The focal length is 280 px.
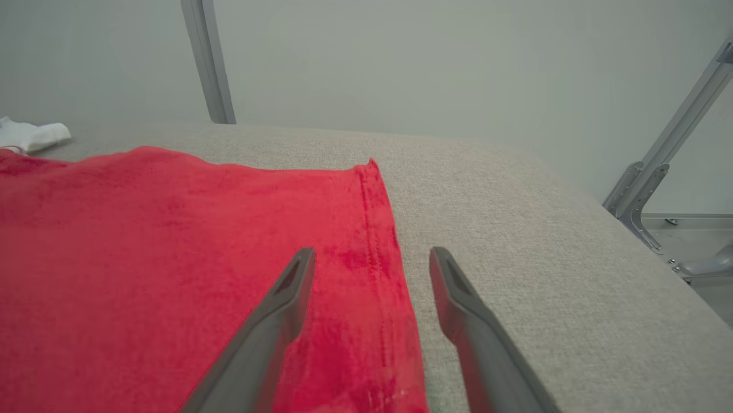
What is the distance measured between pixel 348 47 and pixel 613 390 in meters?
0.586

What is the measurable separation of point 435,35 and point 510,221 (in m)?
0.461

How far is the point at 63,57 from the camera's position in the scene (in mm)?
506

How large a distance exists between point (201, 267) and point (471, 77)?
0.600 m

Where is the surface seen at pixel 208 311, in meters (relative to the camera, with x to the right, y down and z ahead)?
(-0.068, 0.035, 0.120)

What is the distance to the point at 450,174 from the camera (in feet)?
0.832

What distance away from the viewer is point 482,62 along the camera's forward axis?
1.760 feet

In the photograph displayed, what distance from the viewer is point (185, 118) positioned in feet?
1.960

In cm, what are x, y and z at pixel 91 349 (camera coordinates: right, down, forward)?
(-10.5, 4.5, 10.3)

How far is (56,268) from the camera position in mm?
126

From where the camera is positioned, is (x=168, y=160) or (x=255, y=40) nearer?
(x=168, y=160)

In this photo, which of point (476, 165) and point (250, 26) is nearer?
point (476, 165)

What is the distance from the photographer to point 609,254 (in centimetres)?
19.3

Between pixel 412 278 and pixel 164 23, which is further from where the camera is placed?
pixel 164 23

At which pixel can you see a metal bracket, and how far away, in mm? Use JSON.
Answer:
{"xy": [647, 195], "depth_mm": 729}

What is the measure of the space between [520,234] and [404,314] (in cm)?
11.7

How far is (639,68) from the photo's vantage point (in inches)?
21.35

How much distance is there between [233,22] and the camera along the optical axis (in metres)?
0.483

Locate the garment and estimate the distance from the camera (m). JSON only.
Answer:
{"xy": [172, 258], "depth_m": 0.137}
